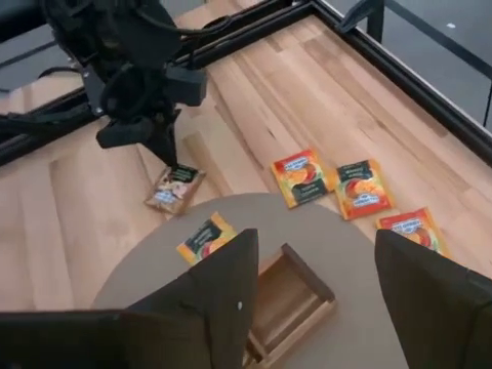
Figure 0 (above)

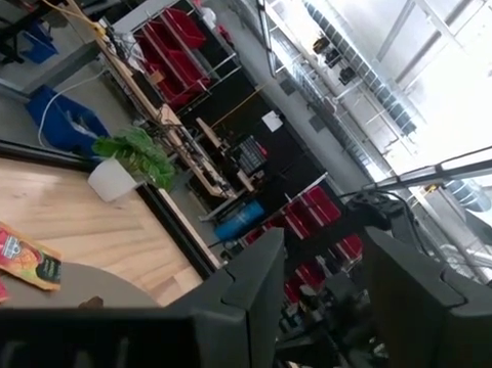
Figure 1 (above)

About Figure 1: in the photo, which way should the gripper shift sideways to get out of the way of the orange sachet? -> right
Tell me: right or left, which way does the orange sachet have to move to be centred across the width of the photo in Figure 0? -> left
